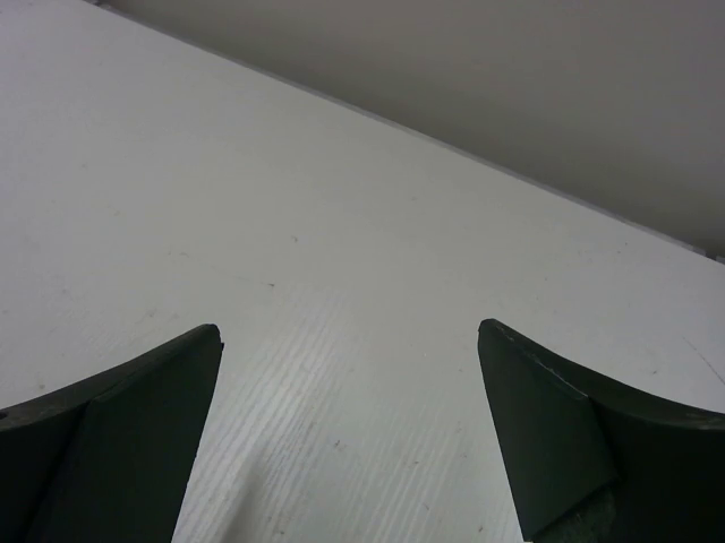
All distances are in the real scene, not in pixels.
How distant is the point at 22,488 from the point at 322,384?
0.17 metres

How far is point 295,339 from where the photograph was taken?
0.24 m

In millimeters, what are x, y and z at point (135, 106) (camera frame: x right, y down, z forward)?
(-168, -123, 324)

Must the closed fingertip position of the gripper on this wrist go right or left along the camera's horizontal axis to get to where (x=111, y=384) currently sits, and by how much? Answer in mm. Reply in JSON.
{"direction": "left", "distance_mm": 48}

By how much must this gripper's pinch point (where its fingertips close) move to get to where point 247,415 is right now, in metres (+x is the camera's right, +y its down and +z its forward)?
(-0.052, 0.050, 0.068)

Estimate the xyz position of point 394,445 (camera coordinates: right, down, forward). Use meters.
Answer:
(0.015, 0.084, 0.220)

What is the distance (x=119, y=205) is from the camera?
274mm

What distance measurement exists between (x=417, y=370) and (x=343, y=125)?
0.20m

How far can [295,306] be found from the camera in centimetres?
25.4

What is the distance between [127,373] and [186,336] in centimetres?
3.0

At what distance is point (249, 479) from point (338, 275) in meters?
0.12

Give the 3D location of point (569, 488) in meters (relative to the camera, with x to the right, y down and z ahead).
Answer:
(0.039, 0.041, 0.084)

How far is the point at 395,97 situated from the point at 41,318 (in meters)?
0.32

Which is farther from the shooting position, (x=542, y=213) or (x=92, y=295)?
(x=542, y=213)

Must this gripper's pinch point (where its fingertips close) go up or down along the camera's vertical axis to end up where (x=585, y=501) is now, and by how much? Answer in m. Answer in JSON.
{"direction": "down", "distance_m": 0.021}

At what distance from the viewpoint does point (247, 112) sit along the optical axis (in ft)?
1.11

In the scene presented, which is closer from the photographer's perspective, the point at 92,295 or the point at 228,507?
the point at 228,507

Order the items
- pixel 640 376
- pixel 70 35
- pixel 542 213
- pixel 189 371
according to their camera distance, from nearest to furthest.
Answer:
pixel 189 371
pixel 640 376
pixel 542 213
pixel 70 35

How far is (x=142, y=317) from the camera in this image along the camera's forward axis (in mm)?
237

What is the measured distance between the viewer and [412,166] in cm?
33.4

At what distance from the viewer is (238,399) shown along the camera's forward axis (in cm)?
22.1

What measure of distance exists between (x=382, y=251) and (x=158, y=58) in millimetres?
253

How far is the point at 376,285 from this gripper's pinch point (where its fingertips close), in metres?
0.12

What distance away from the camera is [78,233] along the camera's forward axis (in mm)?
259

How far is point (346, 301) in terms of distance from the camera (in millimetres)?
261

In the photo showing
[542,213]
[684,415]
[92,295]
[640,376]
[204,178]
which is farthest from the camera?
[542,213]

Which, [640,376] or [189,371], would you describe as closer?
[189,371]
